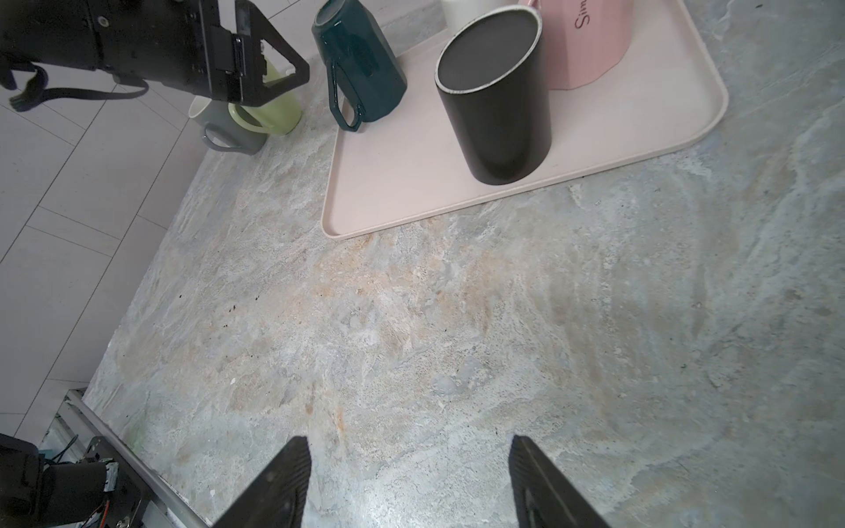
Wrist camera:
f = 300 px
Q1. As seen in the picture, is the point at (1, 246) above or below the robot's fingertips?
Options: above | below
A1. above

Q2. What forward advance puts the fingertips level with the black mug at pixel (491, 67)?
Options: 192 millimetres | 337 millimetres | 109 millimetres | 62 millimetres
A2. 192 millimetres

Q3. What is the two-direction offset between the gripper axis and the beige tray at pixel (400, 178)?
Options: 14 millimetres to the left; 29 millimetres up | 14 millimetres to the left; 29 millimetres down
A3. 14 millimetres to the left; 29 millimetres up

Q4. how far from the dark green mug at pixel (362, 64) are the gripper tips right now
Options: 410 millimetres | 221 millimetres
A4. 410 millimetres

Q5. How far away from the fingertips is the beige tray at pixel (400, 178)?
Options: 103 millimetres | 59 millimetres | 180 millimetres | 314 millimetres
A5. 314 millimetres

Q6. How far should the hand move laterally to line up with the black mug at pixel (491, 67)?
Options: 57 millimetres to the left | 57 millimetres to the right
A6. 57 millimetres to the right

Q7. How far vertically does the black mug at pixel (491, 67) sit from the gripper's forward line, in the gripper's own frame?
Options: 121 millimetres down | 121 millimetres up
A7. 121 millimetres up

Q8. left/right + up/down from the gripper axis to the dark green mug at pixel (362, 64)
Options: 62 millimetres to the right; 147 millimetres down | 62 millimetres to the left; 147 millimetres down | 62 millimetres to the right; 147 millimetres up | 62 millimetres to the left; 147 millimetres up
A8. 62 millimetres to the left; 147 millimetres up

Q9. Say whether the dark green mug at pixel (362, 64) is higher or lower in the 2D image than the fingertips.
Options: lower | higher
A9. higher

